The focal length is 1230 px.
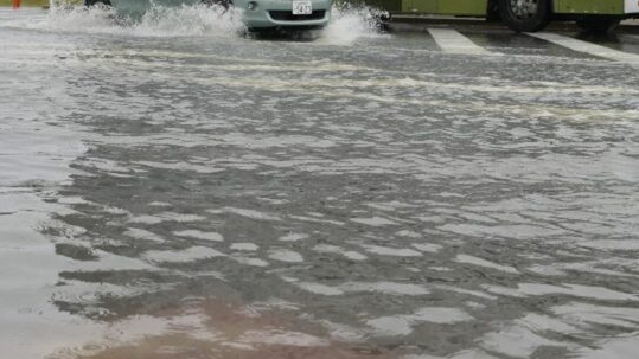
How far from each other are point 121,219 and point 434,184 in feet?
5.44

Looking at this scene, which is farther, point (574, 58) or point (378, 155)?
point (574, 58)

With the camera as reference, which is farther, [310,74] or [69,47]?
[69,47]

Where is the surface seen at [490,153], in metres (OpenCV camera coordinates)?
(0.93, -0.14, 6.77)

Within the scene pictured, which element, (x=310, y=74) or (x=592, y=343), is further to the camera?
(x=310, y=74)

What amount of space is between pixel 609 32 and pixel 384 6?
4.05m

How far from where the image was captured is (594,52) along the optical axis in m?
15.8

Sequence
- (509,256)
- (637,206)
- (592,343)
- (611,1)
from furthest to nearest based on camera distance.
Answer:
1. (611,1)
2. (637,206)
3. (509,256)
4. (592,343)

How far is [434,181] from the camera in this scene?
19.0 ft

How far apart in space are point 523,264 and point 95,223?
1583mm

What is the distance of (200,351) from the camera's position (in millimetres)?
3041

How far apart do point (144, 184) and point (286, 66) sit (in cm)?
687

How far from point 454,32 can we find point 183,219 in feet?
53.9

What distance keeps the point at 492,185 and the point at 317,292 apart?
2218 millimetres

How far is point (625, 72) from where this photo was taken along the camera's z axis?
496 inches

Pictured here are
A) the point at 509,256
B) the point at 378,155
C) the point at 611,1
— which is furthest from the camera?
the point at 611,1

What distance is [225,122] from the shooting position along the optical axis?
7820 mm

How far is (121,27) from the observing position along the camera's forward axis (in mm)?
18376

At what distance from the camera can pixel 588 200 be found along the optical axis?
5429 millimetres

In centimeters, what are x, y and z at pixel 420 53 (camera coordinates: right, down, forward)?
(121, -152, 1484)

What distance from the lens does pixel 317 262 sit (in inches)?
160

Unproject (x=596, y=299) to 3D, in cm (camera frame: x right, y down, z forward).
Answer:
(83, 36, 373)

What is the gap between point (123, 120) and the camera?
7.79 metres
